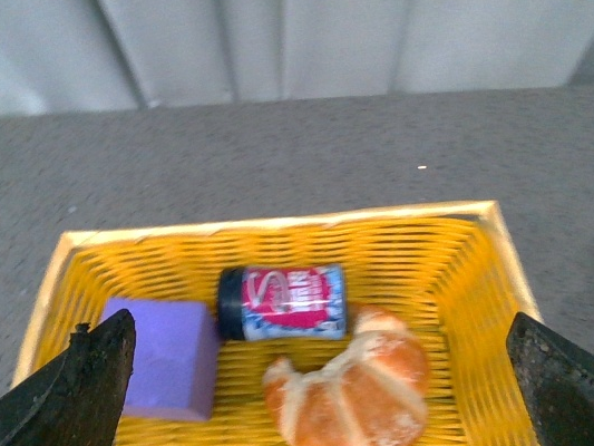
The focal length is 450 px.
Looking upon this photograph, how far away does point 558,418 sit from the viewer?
84 millimetres

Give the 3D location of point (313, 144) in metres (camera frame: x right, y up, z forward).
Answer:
(0.014, 0.068, 0.394)

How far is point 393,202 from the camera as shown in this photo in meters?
0.364

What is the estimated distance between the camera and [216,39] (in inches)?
14.05

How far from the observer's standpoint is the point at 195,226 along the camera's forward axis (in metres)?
0.281

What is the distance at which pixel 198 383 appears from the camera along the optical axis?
23.9cm

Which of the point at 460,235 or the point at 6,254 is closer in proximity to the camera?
the point at 460,235

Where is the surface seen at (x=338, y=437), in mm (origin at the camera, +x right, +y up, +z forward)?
(22, -114, 231)

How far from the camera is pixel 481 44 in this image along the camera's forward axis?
1.271ft

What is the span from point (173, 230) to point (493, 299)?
0.658 feet

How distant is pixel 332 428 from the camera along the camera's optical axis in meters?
0.232

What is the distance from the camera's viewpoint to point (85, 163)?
0.386 metres

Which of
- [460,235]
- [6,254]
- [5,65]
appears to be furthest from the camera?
[5,65]

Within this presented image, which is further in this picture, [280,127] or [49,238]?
[280,127]

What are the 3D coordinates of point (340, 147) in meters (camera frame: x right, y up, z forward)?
(0.037, 0.065, 0.392)

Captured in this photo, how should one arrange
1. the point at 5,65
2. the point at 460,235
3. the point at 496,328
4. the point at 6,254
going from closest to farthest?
1. the point at 496,328
2. the point at 460,235
3. the point at 6,254
4. the point at 5,65

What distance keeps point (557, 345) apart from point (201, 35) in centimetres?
33.6

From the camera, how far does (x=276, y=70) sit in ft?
1.293

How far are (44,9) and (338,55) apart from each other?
22.8cm

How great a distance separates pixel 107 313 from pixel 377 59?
0.970ft

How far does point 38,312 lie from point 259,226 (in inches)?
5.56

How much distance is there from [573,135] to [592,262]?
0.126 metres

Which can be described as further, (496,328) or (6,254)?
(6,254)
